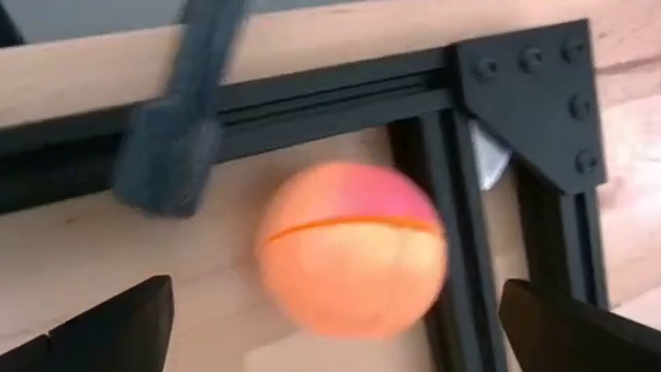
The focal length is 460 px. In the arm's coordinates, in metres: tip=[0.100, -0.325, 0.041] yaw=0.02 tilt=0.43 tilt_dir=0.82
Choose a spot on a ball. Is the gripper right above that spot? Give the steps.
Ball: at (351, 252)
Where the gripper would land: (317, 290)
Gap right in the image ≈ 0.006 m
Gap up in the image ≈ 0.010 m
Image right, in the arm's axes = (cos(yaw), sin(yaw)) = (cos(0.02), sin(0.02)) = (1.000, 0.020)
Image up, in the arm's axes = (-sin(yaw), cos(yaw)) = (-0.020, 1.000)
Move = gap right * image right + gap up * image up = 0.006 * (1.000, 0.020) + 0.010 * (-0.020, 1.000) = (0.006, 0.010) m
New position = tip + move = (0.100, -0.325) + (0.006, 0.010) = (0.106, -0.315) m
Distance to move = sqrt(0.006^2 + 0.010^2) = 0.012 m
Lined up (within 0.02 m)? 0.012 < 0.02, so yes
